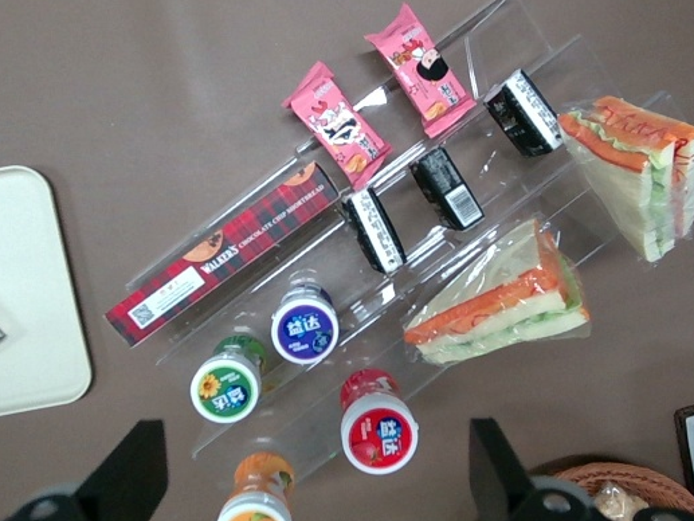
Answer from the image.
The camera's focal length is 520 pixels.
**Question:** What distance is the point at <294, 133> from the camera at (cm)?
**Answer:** roughly 56.5 cm

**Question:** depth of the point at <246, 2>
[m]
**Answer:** roughly 0.548 m

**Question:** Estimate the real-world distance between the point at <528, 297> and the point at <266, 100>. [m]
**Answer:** roughly 0.358 m

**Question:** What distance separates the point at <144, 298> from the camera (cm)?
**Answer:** roughly 46.6 cm

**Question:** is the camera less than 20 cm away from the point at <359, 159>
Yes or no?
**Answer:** no

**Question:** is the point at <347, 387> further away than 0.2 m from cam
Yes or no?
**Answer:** yes

